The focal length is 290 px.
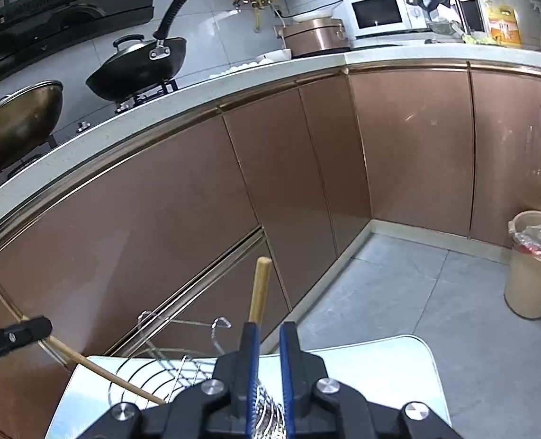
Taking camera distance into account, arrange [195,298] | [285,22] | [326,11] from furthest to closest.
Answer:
[285,22] → [326,11] → [195,298]

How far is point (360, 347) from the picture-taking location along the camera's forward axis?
33.4cm

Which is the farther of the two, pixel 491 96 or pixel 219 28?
pixel 219 28

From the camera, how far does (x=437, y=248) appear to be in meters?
1.081

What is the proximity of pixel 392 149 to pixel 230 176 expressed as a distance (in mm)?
668

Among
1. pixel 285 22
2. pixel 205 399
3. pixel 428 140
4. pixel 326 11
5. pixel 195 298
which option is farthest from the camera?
pixel 285 22

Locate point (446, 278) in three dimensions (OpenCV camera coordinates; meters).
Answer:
(0.659, 0.205, 0.931)

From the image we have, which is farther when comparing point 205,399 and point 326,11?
point 326,11

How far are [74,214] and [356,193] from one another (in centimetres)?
97.5

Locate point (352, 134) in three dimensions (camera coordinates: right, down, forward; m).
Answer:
(0.303, -0.323, 1.030)

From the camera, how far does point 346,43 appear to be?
1.249 metres

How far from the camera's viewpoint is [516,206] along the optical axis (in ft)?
2.430

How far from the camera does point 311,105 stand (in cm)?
83.2

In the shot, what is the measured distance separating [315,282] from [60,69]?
1.209 metres

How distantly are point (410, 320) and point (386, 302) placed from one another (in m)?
0.119

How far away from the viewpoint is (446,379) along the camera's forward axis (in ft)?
2.011

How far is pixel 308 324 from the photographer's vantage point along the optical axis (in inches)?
37.70

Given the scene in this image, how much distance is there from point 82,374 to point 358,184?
1.080m

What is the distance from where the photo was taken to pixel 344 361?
0.325m

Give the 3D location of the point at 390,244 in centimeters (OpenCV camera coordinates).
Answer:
(52.6, 10.2, 119.7)

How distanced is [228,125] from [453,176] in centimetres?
78.5

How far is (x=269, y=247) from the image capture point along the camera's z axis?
79.0 cm

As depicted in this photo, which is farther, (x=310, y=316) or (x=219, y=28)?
(x=219, y=28)
